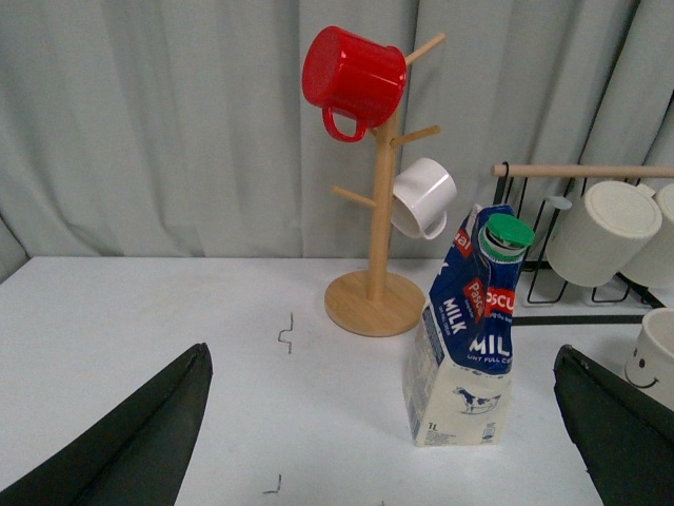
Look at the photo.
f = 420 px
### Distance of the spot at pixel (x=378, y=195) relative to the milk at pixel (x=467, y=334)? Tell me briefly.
Somewhere around 7.7 inches.

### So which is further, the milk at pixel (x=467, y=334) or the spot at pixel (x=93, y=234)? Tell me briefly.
The spot at pixel (x=93, y=234) sits farther back.

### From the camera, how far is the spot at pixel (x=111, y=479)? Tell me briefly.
The camera is 2.5 inches from the spot at pixel (x=111, y=479).

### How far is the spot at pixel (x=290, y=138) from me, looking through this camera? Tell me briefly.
20.1 inches or so.

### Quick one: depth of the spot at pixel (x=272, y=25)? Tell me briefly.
Maybe 17.4 inches.

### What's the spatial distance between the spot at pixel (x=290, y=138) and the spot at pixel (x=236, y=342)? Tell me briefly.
Approximately 9.8 inches.

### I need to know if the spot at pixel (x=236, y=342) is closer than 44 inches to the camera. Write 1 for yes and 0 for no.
1

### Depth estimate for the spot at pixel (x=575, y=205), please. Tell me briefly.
About 17.5 inches.

